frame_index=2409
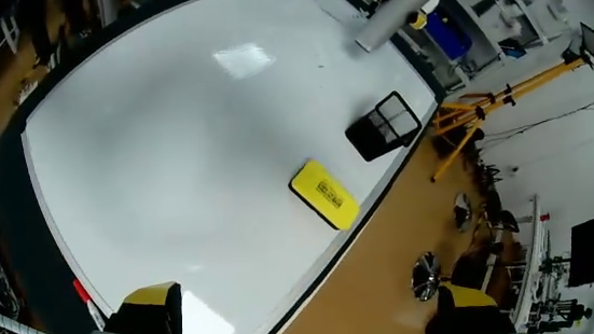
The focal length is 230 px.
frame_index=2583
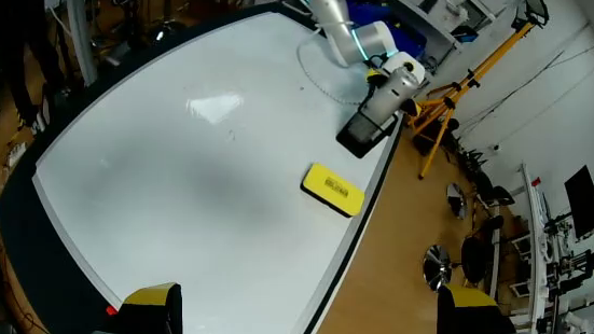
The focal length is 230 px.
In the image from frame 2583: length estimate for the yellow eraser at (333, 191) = 11 cm.
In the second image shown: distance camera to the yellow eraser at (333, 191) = 38 cm.
